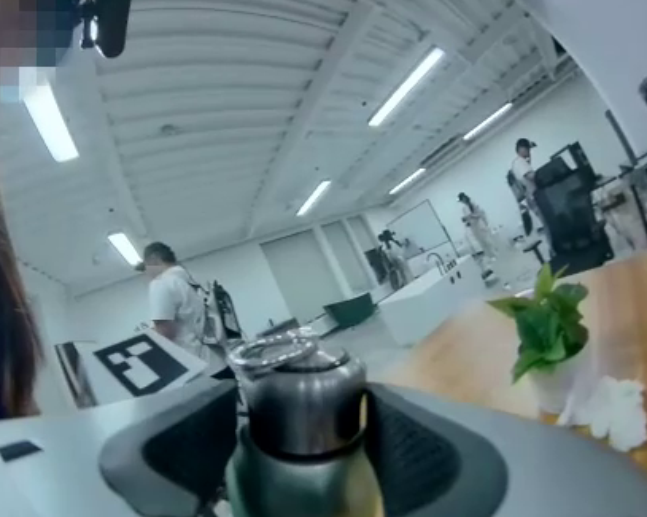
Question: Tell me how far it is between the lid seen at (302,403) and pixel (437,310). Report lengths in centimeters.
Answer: Best guess: 284cm.

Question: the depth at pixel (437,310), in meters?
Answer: The depth is 2.55m.

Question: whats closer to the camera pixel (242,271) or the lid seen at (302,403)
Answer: Going with the lid seen at (302,403).

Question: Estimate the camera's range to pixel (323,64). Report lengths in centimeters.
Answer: Close to 188cm.

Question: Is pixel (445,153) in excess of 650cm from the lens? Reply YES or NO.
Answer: NO

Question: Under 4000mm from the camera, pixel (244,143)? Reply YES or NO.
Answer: YES

